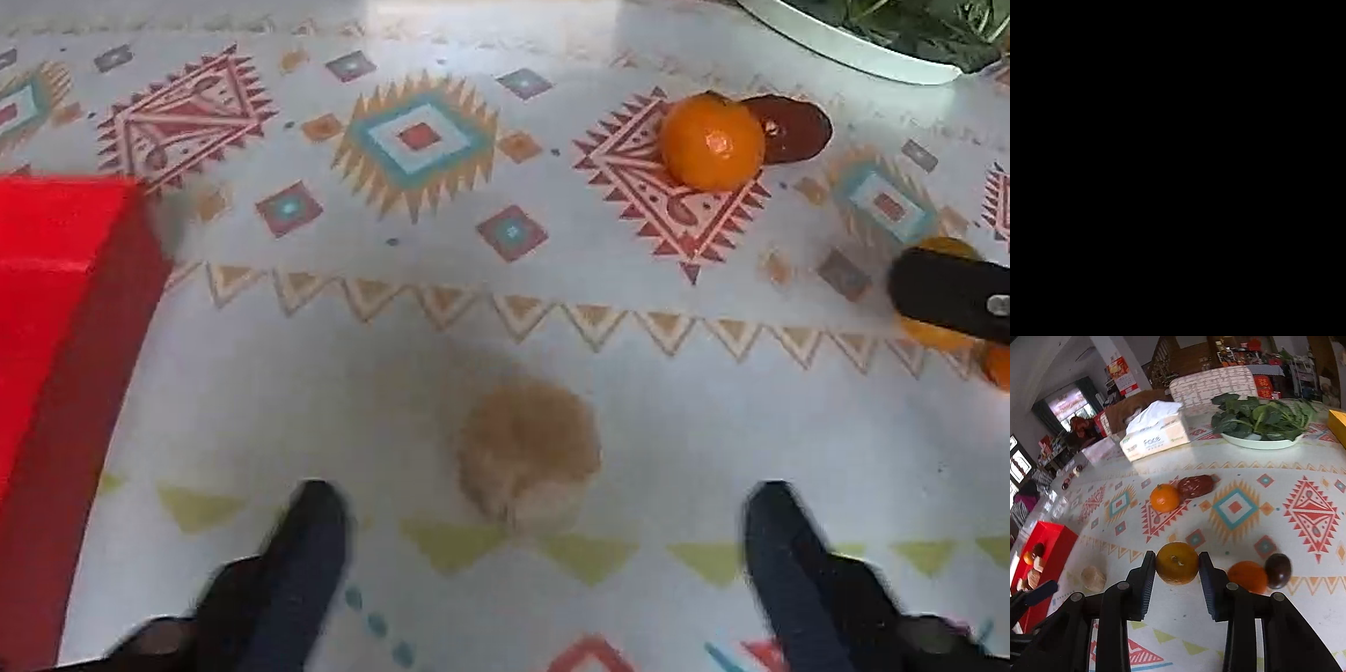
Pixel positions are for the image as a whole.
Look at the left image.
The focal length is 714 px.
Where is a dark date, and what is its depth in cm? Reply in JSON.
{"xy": [796, 130], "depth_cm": 25.4}
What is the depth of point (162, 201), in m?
0.21
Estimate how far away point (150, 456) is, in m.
0.15
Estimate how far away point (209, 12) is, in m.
0.29
